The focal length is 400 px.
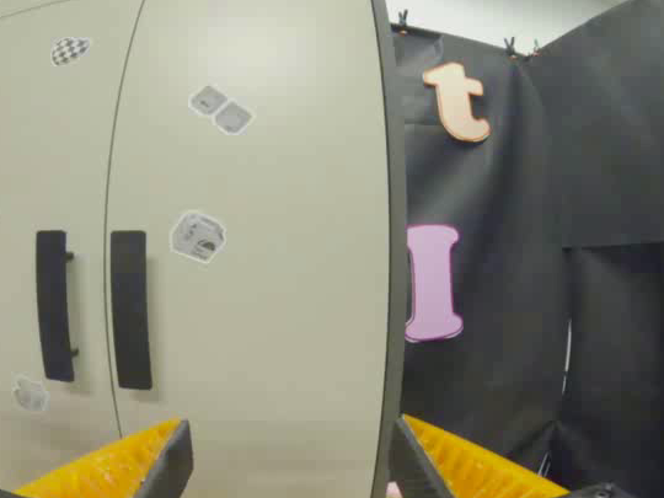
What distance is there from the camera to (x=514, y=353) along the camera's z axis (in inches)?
37.23

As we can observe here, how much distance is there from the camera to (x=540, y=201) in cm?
98.6

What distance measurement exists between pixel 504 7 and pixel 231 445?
1592 millimetres

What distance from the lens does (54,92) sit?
303 mm

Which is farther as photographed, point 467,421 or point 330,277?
point 467,421

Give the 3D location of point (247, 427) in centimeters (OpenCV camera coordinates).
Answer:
(-7.6, 18.9, 32.7)

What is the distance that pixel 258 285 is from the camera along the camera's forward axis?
0.33 m

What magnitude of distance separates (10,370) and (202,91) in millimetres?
376

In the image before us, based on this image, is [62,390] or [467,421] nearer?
[62,390]

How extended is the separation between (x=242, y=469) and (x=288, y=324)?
0.581 feet

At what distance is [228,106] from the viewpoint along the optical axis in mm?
335

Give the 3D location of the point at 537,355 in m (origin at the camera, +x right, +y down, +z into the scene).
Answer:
(0.582, 0.322, 0.953)

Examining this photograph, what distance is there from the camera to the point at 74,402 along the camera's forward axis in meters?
0.30

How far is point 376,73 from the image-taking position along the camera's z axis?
36.0cm

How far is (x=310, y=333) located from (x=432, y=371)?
27.14 inches

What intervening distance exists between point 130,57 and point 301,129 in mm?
202

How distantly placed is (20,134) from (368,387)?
1.498 feet

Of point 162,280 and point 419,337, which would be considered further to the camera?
point 419,337

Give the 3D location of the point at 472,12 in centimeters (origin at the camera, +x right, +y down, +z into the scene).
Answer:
(49.7, -90.2, 104.0)

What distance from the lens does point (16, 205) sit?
0.958ft

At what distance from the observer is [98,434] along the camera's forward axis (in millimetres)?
303
